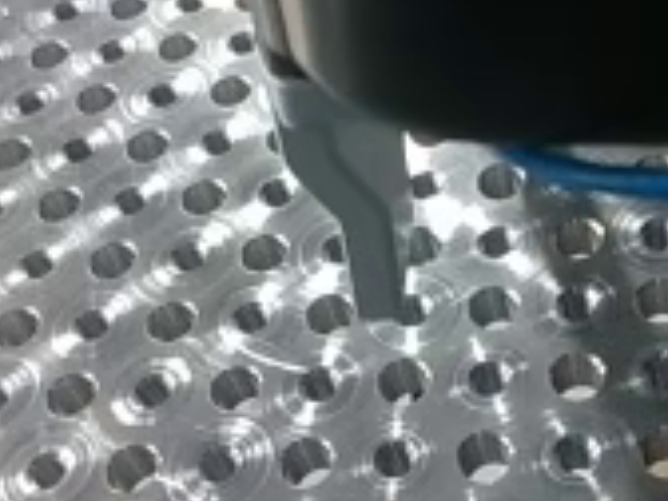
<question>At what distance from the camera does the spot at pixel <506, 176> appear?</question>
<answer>Around 0.220 meters</answer>
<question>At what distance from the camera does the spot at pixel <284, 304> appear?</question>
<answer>Around 0.215 meters</answer>
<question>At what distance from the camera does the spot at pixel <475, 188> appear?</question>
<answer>Around 0.220 meters</answer>
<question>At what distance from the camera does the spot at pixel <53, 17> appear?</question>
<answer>Around 0.280 meters</answer>
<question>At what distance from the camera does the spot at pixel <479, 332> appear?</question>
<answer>Around 0.201 meters</answer>
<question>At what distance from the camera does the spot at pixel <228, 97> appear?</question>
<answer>Around 0.252 meters</answer>
